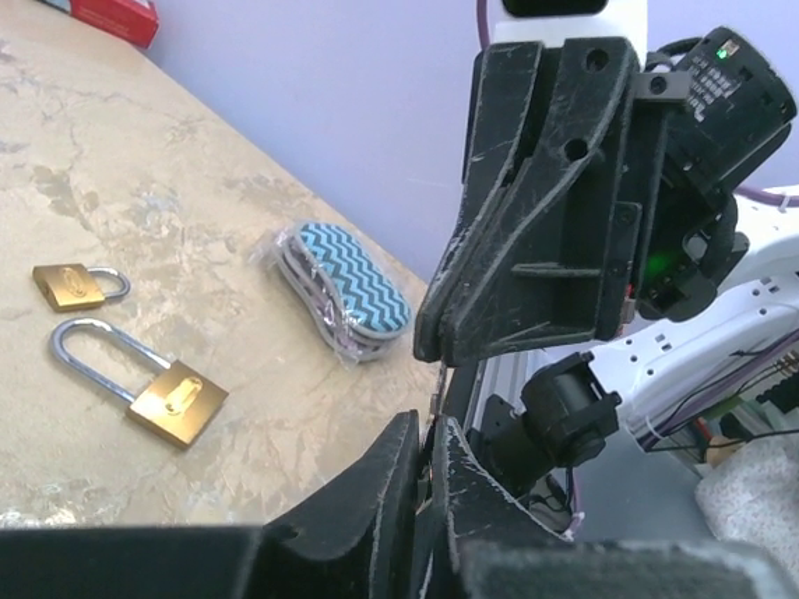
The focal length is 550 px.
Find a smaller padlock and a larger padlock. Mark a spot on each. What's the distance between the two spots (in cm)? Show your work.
Smaller padlock: pixel (70, 286), depth ~ 38.1 cm
Larger padlock: pixel (182, 401), depth ~ 37.7 cm
Difference in the image plane ~ 11.5 cm
Depth difference = 38.1 - 37.7 = 0.4 cm
Total distance = sqrt(difference in the image plane**2 + depth difference**2) = sqrt(11.5**2 + 0.4**2) = 11.5 cm
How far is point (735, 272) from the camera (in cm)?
36.7
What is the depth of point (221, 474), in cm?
37.5
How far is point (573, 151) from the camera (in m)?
0.172
